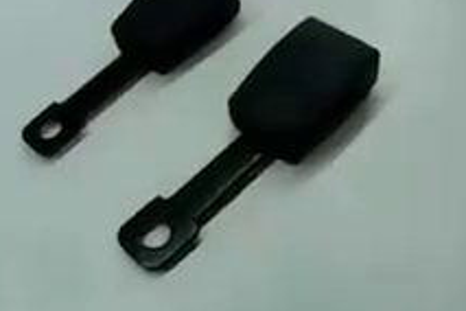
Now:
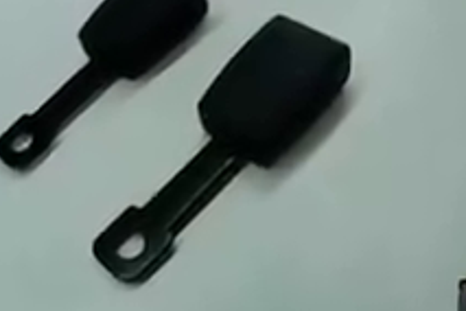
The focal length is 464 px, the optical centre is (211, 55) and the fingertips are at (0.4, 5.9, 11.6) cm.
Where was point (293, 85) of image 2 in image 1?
[322, 86]
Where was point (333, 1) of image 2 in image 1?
[363, 6]
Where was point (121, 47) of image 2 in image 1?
[152, 42]
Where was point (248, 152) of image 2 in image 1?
[275, 149]
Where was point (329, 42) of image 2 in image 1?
[358, 46]
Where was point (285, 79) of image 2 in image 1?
[314, 80]
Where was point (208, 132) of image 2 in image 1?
[238, 128]
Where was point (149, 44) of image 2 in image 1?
[181, 41]
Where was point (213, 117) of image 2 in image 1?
[242, 113]
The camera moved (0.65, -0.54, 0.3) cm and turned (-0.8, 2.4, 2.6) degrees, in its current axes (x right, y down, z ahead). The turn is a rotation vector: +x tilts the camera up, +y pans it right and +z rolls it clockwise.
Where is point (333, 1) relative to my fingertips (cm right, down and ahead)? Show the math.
Match in image 1: (363, 6)
Lens distortion: small
With the camera's turn undone = (363, 6) rotated by (0.8, -2.4, -2.6) degrees = (340, -6)
Disparity in x = 340 - 333 = 7 px, too small to triangulate
Estimated depth ≈ 30.6 cm
Right of the camera ≈ 8.3 cm
Down from the camera ≈ -3.7 cm
Offset = (right, down, depth) - fingertips = (8.3, -3.7, 30.6) - (0.4, 5.9, 11.6) = (7.9, -9.6, 19.0) cm
Between the fingers? no
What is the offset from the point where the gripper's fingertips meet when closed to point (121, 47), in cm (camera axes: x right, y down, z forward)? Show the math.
Match in image 1: (152, 42)
Lens distortion: too large to triangulate
Estimated depth ≈ 26.1 cm
Right of the camera = (x - centre x) * depth / focal length = (121 - 211) * 26.1 / 464 = -5.1 cm
Down from the camera = (y - centre y) * depth / focal length = (47 - 55) * 26.1 / 464 = -0.5 cm
Offset = (right, down, depth) - fingertips = (-5.1, -0.5, 26.1) - (0.4, 5.9, 11.6) = (-5.5, -6.4, 14.5) cm
Between the fingers? no
